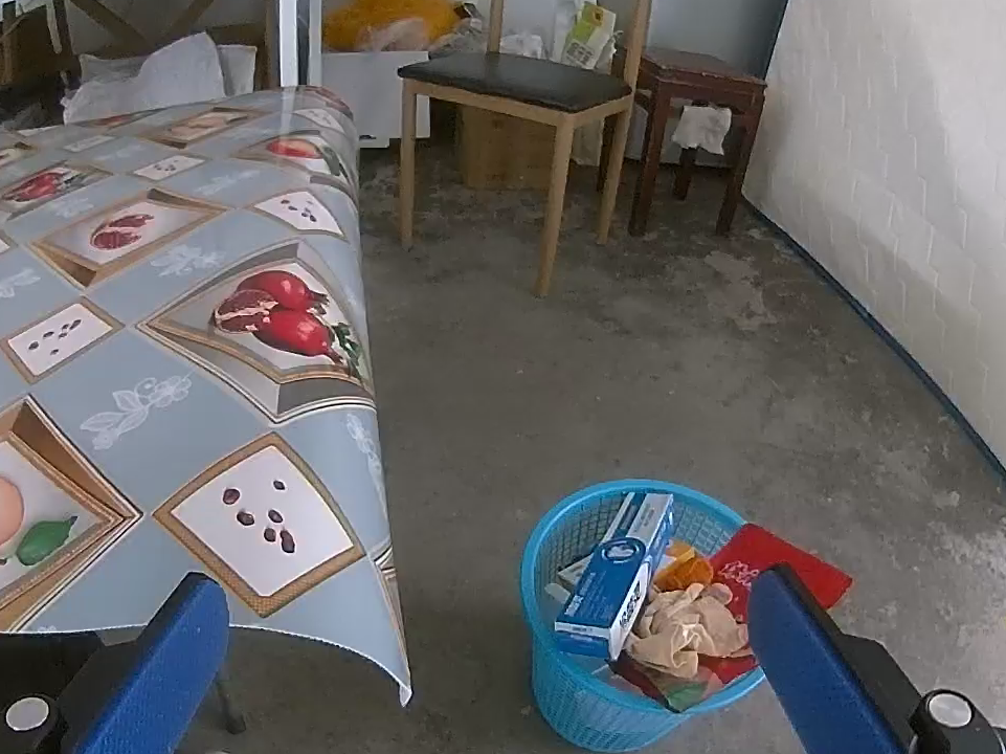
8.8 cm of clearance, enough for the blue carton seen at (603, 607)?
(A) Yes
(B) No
(A) Yes
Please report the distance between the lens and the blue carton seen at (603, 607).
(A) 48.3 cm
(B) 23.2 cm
(A) 48.3 cm
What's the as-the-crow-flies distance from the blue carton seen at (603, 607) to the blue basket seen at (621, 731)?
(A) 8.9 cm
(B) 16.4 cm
(B) 16.4 cm
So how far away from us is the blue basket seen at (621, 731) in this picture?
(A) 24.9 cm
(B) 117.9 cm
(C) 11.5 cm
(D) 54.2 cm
(D) 54.2 cm
